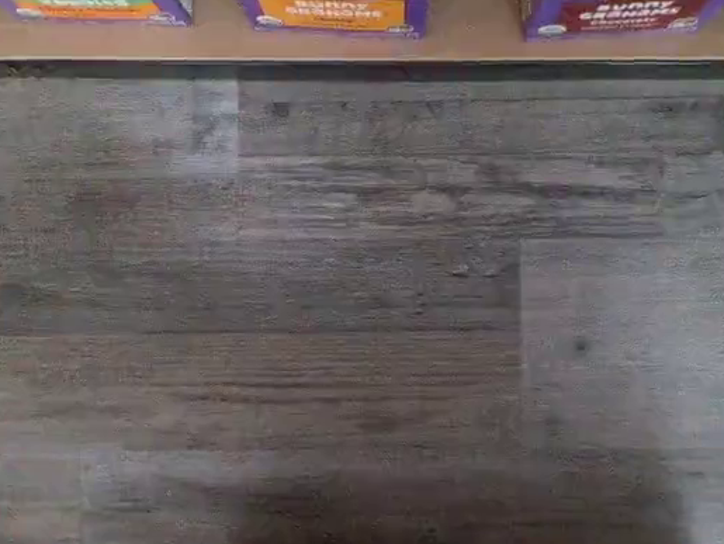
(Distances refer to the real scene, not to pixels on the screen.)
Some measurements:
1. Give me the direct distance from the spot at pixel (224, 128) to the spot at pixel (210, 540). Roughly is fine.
roughly 36 centimeters
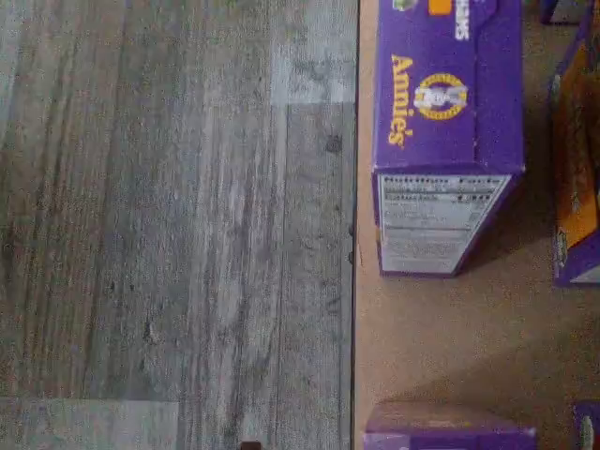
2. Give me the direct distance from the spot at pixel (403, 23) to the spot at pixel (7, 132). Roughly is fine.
roughly 45 centimeters
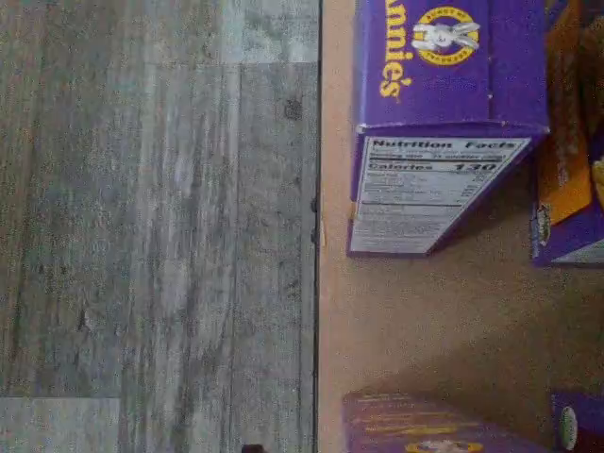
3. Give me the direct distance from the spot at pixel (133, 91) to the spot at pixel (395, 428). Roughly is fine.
roughly 35 centimeters
